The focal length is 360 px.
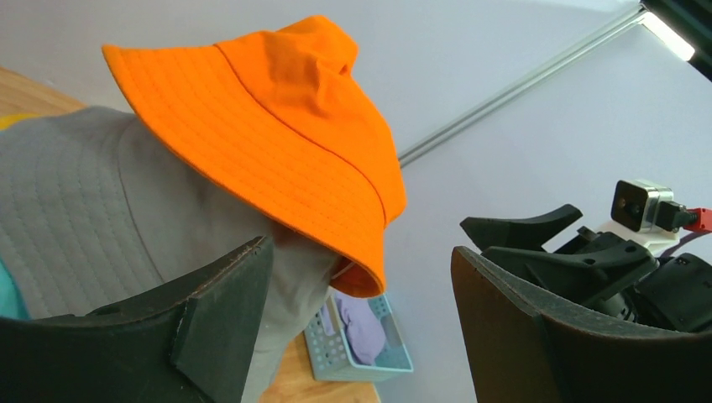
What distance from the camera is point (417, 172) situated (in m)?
0.968

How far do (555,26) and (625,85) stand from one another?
0.222m

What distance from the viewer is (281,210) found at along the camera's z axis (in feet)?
0.528

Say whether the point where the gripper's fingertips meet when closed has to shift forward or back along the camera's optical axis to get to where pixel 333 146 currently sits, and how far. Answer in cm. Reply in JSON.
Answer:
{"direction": "forward", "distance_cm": 4.0}

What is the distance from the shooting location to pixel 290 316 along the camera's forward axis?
0.207 m

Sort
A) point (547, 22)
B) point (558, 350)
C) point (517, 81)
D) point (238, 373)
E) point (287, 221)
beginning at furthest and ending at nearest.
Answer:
point (517, 81)
point (547, 22)
point (287, 221)
point (238, 373)
point (558, 350)

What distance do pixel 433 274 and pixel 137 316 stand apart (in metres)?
0.867

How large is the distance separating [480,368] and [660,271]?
0.333 meters

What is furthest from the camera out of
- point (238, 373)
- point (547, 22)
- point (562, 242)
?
point (547, 22)

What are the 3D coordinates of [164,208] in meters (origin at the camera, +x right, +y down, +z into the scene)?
(-0.094, 0.002, 0.172)

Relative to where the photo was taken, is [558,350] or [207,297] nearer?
[558,350]

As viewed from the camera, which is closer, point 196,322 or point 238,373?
point 196,322

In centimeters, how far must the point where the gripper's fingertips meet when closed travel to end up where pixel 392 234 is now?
81.4

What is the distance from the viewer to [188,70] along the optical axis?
0.172 meters

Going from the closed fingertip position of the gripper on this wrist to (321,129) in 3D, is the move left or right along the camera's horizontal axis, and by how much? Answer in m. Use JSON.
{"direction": "left", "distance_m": 0.020}

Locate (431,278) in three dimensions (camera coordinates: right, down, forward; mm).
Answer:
(169, 180, 893)

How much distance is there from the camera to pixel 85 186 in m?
0.164

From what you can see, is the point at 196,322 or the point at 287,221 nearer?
the point at 196,322

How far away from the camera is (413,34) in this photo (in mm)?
635

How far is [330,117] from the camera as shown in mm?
190

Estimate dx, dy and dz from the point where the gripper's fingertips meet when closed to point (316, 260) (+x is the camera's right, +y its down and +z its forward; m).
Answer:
(-0.024, 0.011, 0.045)

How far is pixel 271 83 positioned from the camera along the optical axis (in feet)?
0.610

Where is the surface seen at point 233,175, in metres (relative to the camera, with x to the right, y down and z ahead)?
(-0.056, -0.013, 0.159)

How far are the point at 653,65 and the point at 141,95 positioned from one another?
1.035 m

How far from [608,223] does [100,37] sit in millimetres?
602

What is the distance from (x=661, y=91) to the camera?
31.19 inches

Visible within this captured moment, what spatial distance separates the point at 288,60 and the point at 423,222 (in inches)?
30.69
